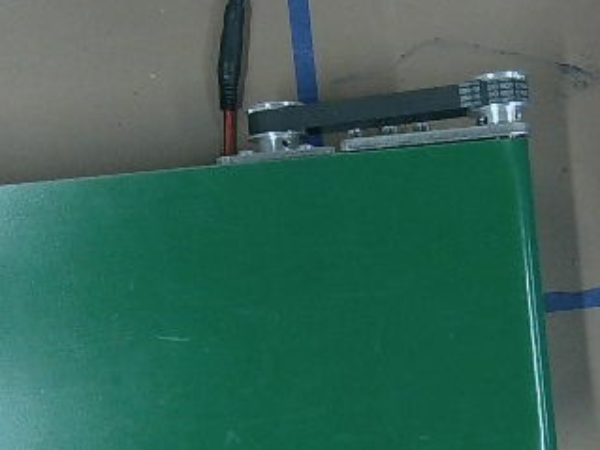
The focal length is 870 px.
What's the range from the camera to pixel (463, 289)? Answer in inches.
14.1 inches.
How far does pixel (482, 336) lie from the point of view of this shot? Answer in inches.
14.0 inches.
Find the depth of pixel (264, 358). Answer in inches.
14.1 inches.
